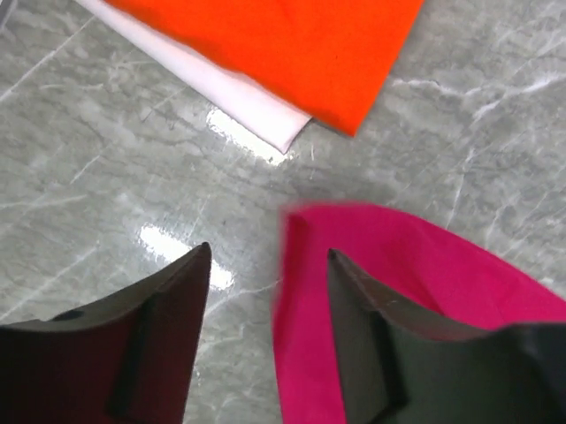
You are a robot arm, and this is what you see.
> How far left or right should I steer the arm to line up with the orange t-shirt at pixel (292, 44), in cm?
right 1.0 centimeters
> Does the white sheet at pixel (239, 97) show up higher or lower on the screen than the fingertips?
higher
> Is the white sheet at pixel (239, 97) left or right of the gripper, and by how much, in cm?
left 2.4 centimeters
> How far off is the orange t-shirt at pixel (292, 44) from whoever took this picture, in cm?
approx. 19.8 centimeters
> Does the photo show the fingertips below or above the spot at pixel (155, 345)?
above
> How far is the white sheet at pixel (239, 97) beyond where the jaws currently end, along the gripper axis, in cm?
approx. 12.6 centimeters
